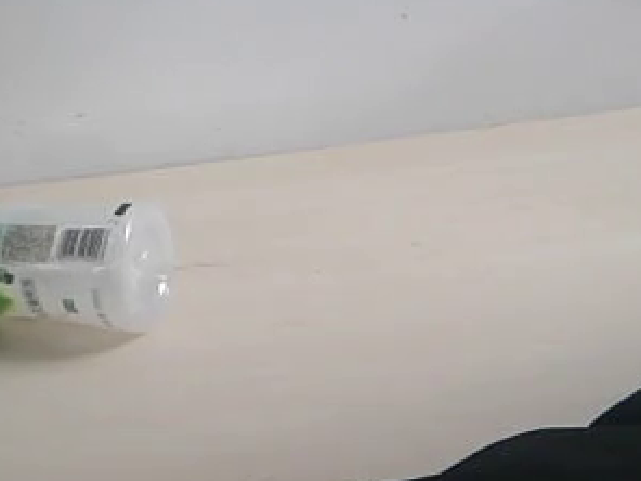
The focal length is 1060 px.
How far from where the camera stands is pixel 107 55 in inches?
25.83

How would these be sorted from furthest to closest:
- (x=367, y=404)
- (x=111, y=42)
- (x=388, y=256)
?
(x=111, y=42) → (x=388, y=256) → (x=367, y=404)

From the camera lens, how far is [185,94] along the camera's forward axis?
0.677m

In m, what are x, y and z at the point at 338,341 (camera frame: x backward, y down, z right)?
(-0.505, 0.048, 0.009)

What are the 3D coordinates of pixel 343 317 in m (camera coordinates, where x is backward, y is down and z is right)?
(-0.523, 0.038, 0.011)

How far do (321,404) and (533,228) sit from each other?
0.595 feet

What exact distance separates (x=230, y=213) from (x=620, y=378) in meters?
0.260

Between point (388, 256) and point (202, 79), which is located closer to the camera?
point (388, 256)

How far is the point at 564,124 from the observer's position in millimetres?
698

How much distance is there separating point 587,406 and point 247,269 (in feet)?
0.659

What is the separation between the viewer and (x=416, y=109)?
698 mm

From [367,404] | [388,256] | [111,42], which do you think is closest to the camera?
[367,404]

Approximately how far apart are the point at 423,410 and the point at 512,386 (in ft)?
0.133

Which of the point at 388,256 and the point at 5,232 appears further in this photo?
the point at 388,256

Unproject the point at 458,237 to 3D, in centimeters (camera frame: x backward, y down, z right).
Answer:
(-58.4, -0.2, 7.3)

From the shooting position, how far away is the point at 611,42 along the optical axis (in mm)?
681

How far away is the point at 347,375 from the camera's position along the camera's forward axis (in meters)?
0.480

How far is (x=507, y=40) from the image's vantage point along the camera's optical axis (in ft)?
2.213

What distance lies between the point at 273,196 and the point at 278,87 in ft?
0.246

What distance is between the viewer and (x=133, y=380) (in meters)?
0.490

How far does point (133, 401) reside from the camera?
0.476 m

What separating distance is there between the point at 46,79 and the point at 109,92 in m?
0.040

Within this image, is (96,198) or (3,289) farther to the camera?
(96,198)
